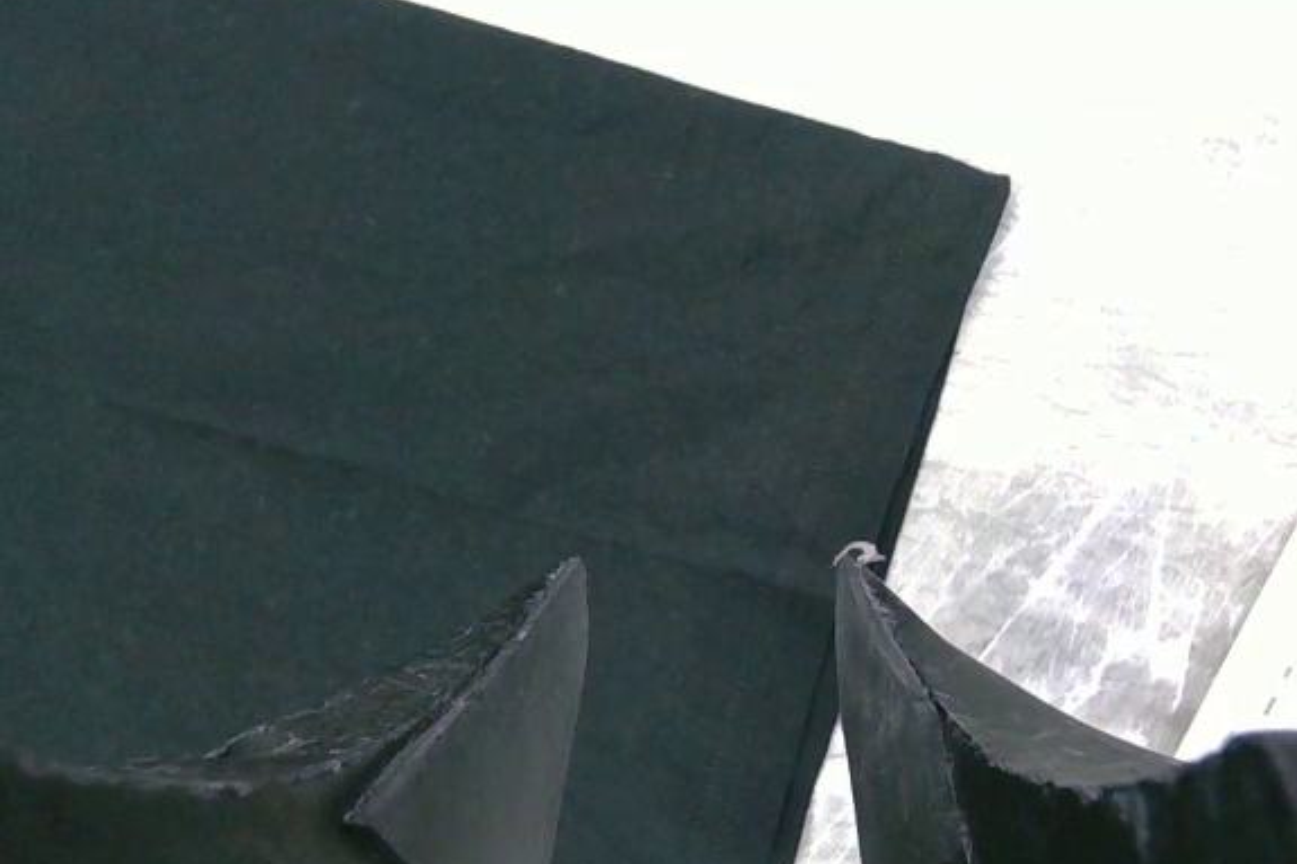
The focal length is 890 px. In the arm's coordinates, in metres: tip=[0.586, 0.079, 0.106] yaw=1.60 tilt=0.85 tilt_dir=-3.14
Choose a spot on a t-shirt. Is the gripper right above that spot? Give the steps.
T-shirt: pixel (409, 276)
Where the gripper would land: (714, 536)
Offset right in the image: about -0.078 m
Offset up in the image: about 0.067 m
Image right, in the arm's axes = (cos(yaw), sin(yaw)) = (cos(1.60), sin(1.60)) = (-0.029, 1.000)
Image up, in the arm's axes = (-sin(yaw), cos(yaw)) = (-1.000, -0.029)
Move = offset right * image right + offset up * image up = -0.078 * (-0.029, 1.000) + 0.067 * (-1.000, -0.029) = (-0.065, -0.080) m
Target = tip + move = (0.586, 0.079) + (-0.065, -0.080) = (0.521, -0.001) m
Distance to move = sqrt((-0.065)^2 + (-0.080)^2) = 0.103 m
Lined up (within 0.02 m)? 0.103 >= 0.02, so no
